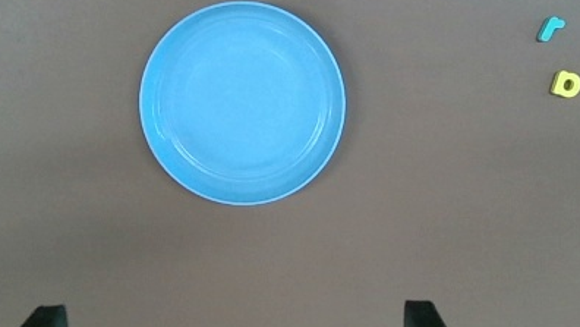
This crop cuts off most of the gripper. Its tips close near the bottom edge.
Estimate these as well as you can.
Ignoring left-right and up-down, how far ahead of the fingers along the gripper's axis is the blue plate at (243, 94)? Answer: approx. 40.1 cm
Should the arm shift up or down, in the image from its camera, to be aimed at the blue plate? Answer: up
